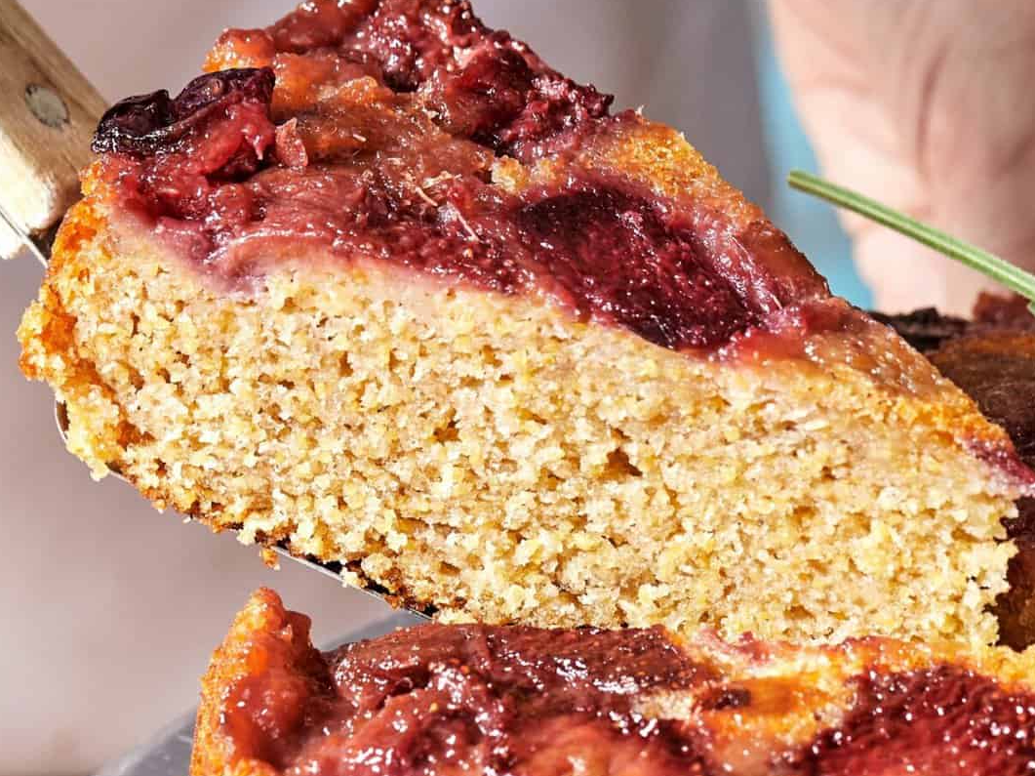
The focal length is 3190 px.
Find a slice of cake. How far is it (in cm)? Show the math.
Position in the image: (504, 345)
Edges: (92, 186), (1005, 547)
Size in the image = sqrt((1005 - 92)**2 + (547 - 186)**2) = 982 px
Real size ~ 11.6 cm
Depth = focal length * real size / size in the image = 3190 * 11.6 / 982 = 37.7 cm
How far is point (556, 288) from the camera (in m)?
0.37
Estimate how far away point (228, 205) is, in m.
0.37
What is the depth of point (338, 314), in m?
0.37
